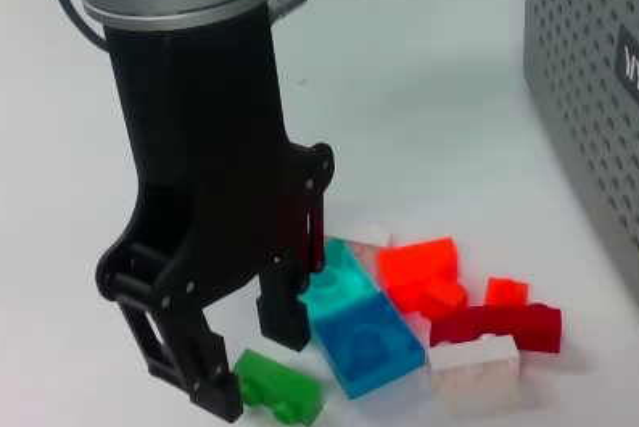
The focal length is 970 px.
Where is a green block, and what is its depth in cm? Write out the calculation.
Pixel: (282, 389)
Endpoints: (269, 408), (287, 367)
Apparent span = sqrt((287 - 269)**2 + (408 - 367)**2) = 45 px
Actual span ~ 1.5 cm
Depth = focal length * actual span / apparent span = 970 * 1.5 / 45 = 32.3 cm
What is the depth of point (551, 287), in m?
0.389
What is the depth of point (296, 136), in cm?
47.0
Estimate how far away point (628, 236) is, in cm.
35.9
